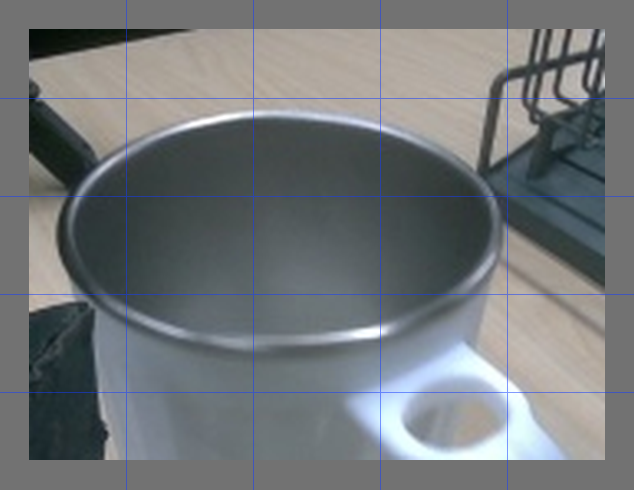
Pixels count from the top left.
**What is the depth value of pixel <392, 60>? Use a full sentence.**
Along the camera's viewing axis, pixel <392, 60> is 49.7 cm out.

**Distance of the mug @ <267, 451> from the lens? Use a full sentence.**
The camera sees the mug @ <267, 451> at a depth of 12.7 cm.

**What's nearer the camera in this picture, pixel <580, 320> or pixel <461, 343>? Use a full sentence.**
Of pixel <580, 320> and pixel <461, 343>, the camera is closer to pixel <461, 343>.

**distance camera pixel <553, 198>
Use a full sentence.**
Pixel <553, 198> appears at a camera distance of 32.1 cm.

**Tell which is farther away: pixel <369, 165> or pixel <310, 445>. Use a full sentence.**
Checking pixel <369, 165> against pixel <310, 445>, the farther from the camera turns out to be pixel <369, 165>.

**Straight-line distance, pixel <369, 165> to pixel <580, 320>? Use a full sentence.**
Pixel <369, 165> and pixel <580, 320> sit about 14.3 cm from each other.

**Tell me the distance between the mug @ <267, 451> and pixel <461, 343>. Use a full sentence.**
The straight-line distance between the mug @ <267, 451> and pixel <461, 343> is 4.0 cm.

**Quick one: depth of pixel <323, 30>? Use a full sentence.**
From the look of it, pixel <323, 30> is 54.3 cm from the camera.

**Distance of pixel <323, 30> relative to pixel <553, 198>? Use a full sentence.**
A straight line from pixel <553, 198> to pixel <323, 30> would be 28.0 cm long.

